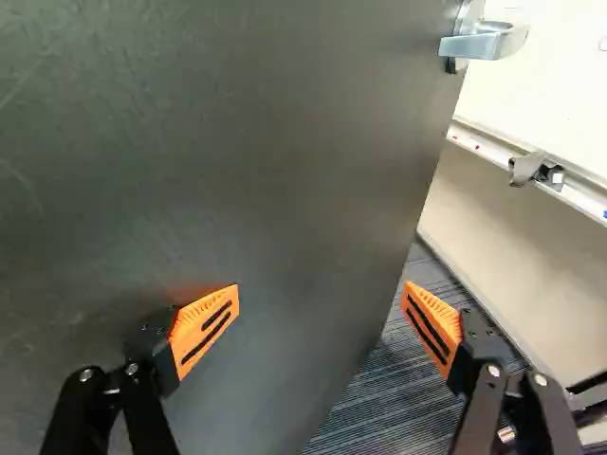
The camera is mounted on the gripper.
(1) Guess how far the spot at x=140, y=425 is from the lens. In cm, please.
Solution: 8.0 cm.
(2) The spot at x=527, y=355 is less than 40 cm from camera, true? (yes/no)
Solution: No.
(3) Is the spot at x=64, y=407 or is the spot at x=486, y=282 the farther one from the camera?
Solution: The spot at x=486, y=282 is farther.
